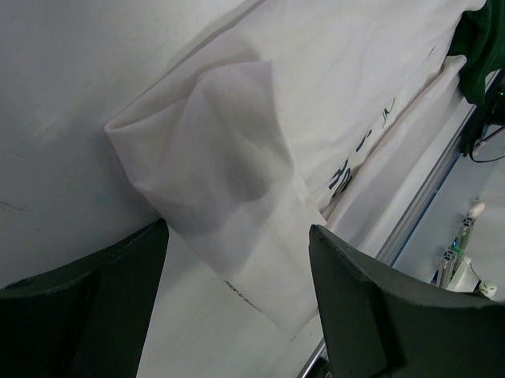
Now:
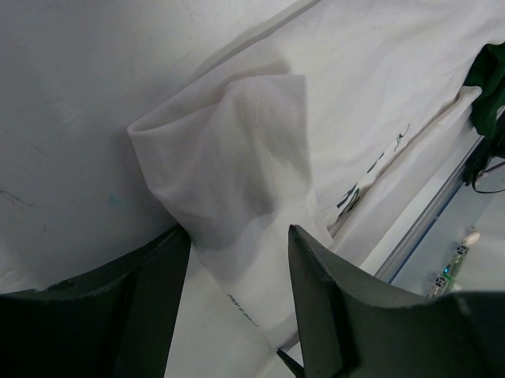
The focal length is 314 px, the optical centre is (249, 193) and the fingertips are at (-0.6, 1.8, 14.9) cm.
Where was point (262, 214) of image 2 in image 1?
[249, 200]
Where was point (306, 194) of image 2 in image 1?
[292, 177]
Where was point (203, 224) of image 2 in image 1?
[187, 213]
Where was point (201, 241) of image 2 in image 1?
[187, 230]
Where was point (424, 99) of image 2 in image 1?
[406, 73]
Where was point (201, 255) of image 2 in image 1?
[190, 243]
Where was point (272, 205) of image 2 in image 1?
[258, 191]
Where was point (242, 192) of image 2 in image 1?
[224, 180]
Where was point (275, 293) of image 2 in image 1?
[271, 276]
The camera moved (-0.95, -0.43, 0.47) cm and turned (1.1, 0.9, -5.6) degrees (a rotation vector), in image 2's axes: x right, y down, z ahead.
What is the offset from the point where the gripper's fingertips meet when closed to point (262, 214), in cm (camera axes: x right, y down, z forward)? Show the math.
Match in image 1: (249, 200)
Lens distortion: small
With the camera's turn undone = (249, 200) rotated by (-1.1, -0.9, 5.6) degrees = (243, 206)
Parallax in x = 243 - 262 = -19 px
Pixels from centre = 243 - 249 = -6 px
Depth = (focal length · move right - pixels from centre · move ahead) / parallax = (314 · (-0.95) - (-6) · 0.47) / (-19) = (-298.3 - (-2.82)) / (-19) = -295.48 / (-19) = 15.6 cm
Right of the camera = (x - centre x) · depth / focal length = (262 - 249) · 15.6 / 314 = 0.6 cm
Down from the camera = (y - centre y) · depth / focal length = (214 - 193) · 15.6 / 314 = 1.0 cm
Offset = (right, down, depth) - fingertips = (0.6, 1.0, 15.6) - (-0.6, 1.8, 14.9) = (1.2, -0.8, 0.7) cm
If I closed now, would that point be between the fingertips? maybe
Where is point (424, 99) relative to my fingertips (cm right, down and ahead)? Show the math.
Match in image 1: (406, 73)
Lens distortion: small
With the camera's turn undone = (406, 73) rotated by (-1.1, -0.9, 5.6) degrees = (409, 96)
Parallax in x = 409 - 424 = -15 px
Pixels from centre = 409 - 249 = 160 px
Depth = (focal length · move right - pixels from centre · move ahead) / parallax = (314 · (-0.95) - 160 · 0.47) / (-15) = (-298.3 - 75.2) / (-15) = -373.5 / (-15) = 24.9 cm
Right of the camera ≈ 14.1 cm
Down from the camera ≈ -7.5 cm
Offset = (right, down, depth) - fingertips = (14.1, -7.5, 24.9) - (-0.6, 1.8, 14.9) = (14.7, -9.3, 10.0) cm
If I closed now, would that point be between the fingertips? no
